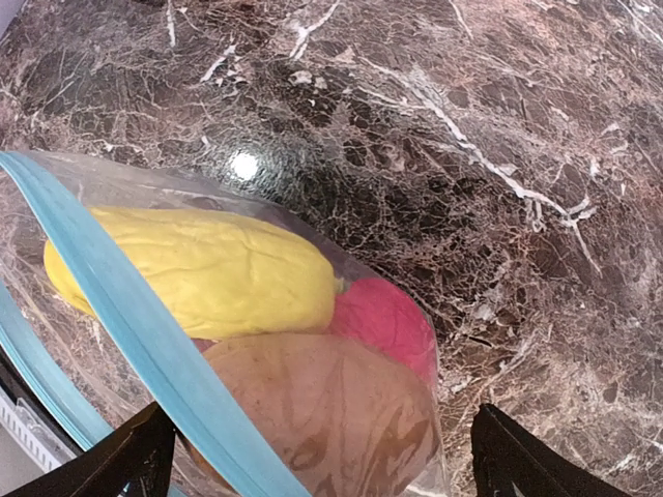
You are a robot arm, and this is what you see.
Input: Which is more close to camera, the point at (33, 227) or the point at (610, 371)? Tell me briefly.
Output: The point at (610, 371) is closer to the camera.
Input: Which has the larger depth value, the point at (90, 471) or the point at (292, 322)? Tell me briefly.
Output: The point at (292, 322) lies farther out.
Input: For this photo, is the point at (59, 461) or the point at (454, 272) closer to the camera? Tell me briefly.
Output: Looks like the point at (454, 272).
Input: Could you estimate how far the point at (66, 172) is from the camera? No need to be exact. Tell me briefly.
Output: I'd say 25cm.
Input: Say how far the point at (610, 371) is from the point at (454, 272). No need to be exact. Tell me briefly.
Output: I get 15cm.
